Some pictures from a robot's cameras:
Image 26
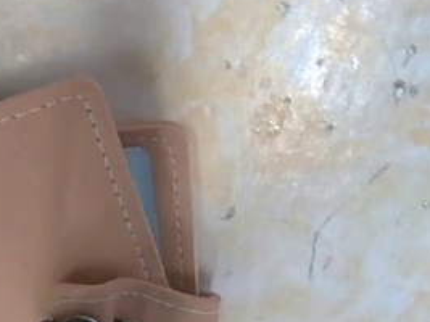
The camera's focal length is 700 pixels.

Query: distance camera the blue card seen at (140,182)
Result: 5.8 inches
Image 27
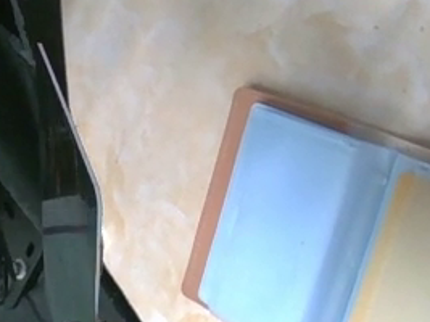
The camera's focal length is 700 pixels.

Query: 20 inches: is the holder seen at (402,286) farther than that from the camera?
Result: no
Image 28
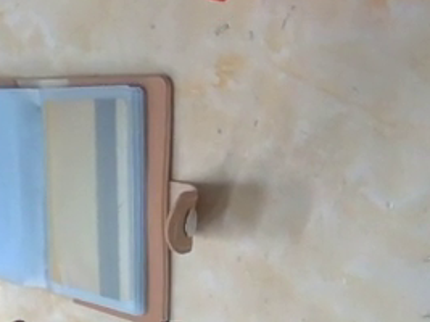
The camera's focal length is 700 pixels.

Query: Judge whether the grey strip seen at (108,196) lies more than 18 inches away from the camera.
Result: no
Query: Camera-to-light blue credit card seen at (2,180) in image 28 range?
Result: 13.3 inches
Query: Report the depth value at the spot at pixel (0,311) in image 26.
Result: 5.7 inches
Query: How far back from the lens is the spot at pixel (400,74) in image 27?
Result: 10.8 inches
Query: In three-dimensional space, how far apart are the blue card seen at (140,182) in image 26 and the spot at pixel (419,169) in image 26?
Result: 2.3 inches
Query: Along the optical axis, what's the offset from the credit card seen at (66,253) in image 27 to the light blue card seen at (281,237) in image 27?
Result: 4.7 inches
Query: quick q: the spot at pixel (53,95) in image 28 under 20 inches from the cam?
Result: yes
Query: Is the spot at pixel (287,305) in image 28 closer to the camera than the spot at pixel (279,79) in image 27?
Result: yes
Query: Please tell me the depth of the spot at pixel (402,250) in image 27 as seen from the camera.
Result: 10.3 inches
